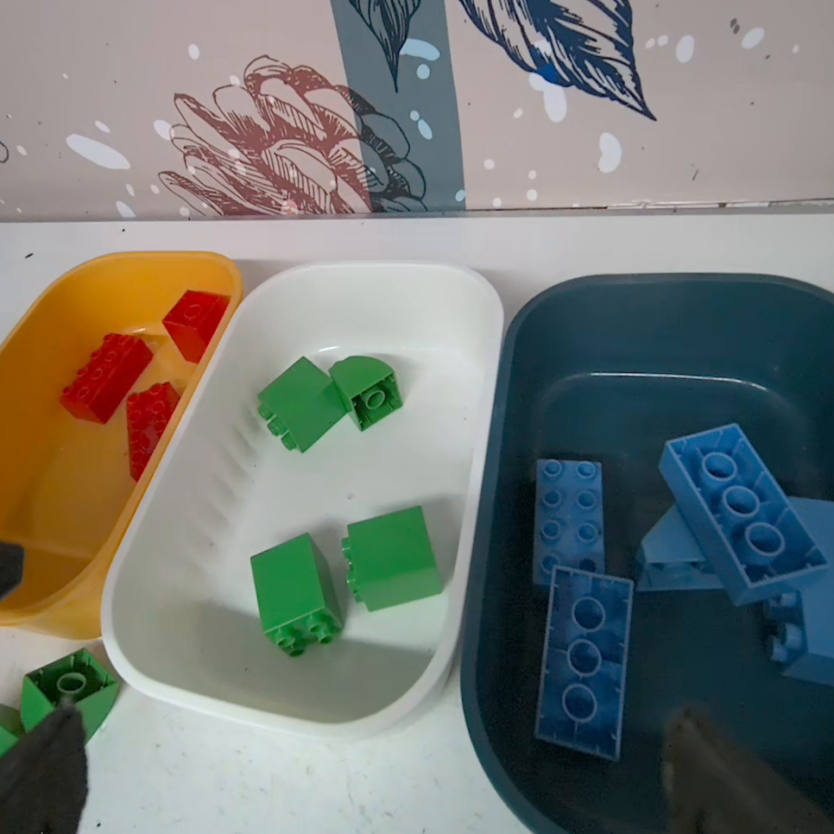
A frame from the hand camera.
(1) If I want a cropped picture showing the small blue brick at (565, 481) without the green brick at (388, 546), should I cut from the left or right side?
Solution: left
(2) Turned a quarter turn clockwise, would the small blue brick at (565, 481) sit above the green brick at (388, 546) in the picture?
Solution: no
